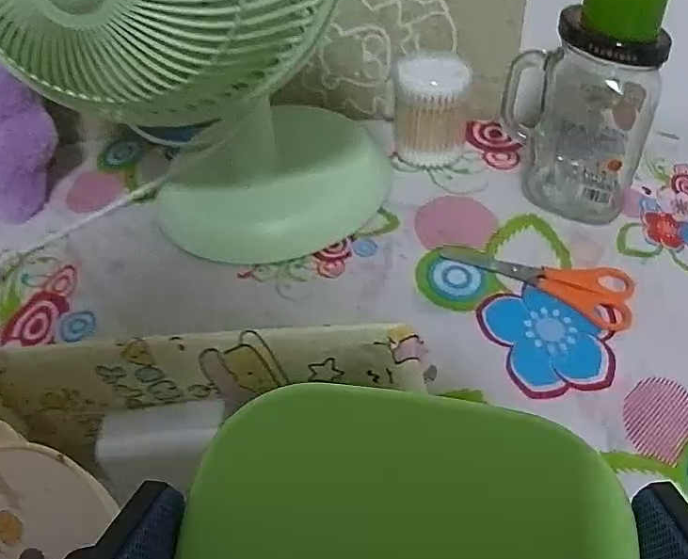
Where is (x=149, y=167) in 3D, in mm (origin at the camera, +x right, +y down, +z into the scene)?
(-165, -96, 466)

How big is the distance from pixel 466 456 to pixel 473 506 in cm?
1.0

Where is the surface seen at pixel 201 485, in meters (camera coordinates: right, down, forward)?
(-0.029, 0.040, 0.107)

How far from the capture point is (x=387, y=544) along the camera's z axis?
9.7 cm

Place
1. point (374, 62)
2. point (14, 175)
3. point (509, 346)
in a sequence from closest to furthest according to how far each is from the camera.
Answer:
point (509, 346)
point (14, 175)
point (374, 62)

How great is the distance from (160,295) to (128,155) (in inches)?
7.18

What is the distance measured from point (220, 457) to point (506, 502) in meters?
0.057

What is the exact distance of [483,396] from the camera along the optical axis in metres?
0.297

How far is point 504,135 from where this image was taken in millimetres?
469

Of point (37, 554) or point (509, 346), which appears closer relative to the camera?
point (37, 554)

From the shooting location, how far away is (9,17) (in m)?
0.225

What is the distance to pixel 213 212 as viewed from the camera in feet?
1.278

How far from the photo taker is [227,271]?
0.375 metres

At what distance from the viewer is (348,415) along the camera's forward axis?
11.3 centimetres

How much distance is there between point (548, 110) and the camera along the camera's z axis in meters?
0.348

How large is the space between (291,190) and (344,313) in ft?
0.334

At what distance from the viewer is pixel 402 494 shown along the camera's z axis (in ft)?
0.336

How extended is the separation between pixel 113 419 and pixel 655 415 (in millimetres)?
274

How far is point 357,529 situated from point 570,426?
0.218 meters

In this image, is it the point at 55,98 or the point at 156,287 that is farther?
the point at 156,287

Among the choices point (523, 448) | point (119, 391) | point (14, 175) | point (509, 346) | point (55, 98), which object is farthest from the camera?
point (14, 175)

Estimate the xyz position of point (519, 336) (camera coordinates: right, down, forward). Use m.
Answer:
(0.101, 0.032, 0.324)
